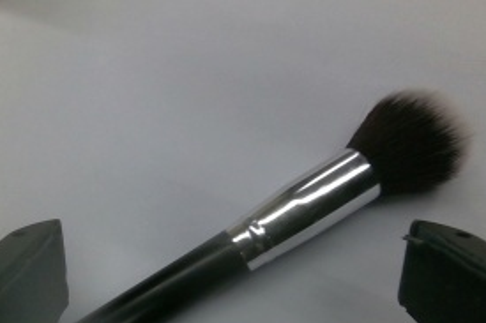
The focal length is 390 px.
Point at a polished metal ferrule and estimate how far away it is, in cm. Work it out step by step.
Pixel: (340, 186)
Endpoints: (238, 248), (369, 168)
Apparent span = √((369 − 238)² + (248 − 168)²) = 153 px
Real span ≈ 5.0 cm
Distance = focal length × real span ÷ apparent span = 390 × 5.0 ÷ 153 = 12.7 cm
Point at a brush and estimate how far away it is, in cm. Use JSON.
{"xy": [402, 154], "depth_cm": 12.3}
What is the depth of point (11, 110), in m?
0.183
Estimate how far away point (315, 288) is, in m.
0.131
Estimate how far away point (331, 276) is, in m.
0.132
